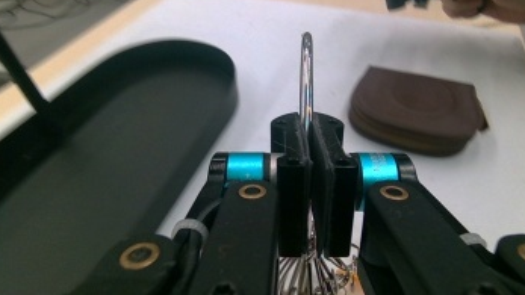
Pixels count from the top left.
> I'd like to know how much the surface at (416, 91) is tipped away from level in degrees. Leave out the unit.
1
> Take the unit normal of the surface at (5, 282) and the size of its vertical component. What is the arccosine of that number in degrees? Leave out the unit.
2
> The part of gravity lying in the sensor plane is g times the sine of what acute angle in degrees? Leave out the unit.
42
